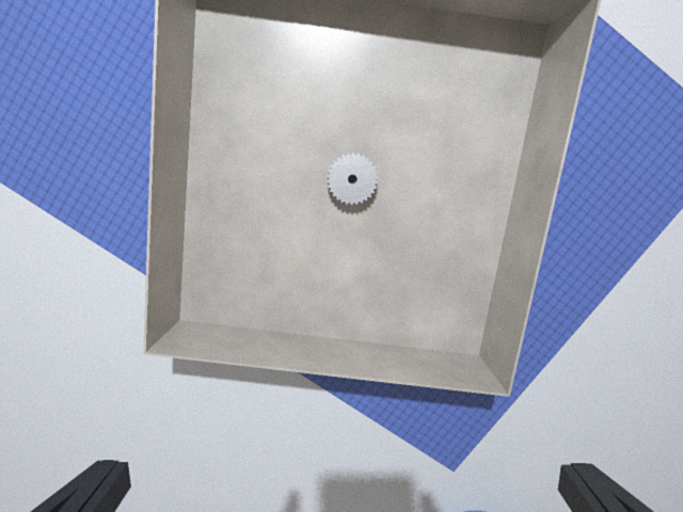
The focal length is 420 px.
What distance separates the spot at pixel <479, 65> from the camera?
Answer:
Relative to the camera, the spot at pixel <479, 65> sits at a depth of 372 mm.
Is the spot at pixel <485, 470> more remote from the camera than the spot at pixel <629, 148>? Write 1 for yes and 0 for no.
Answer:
1
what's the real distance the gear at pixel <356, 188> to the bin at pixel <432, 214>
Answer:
The bin at pixel <432, 214> lies at a distance from the gear at pixel <356, 188> of about 80 mm.
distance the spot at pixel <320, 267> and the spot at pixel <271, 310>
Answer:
The vector from the spot at pixel <320, 267> to the spot at pixel <271, 310> has a length of 66 mm.
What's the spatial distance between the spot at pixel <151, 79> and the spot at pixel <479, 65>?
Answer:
Taking depth into account, the spot at pixel <151, 79> and the spot at pixel <479, 65> are 293 mm apart.
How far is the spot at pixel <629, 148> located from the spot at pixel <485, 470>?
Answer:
The actual distance between the spot at pixel <629, 148> and the spot at pixel <485, 470> is close to 360 mm.
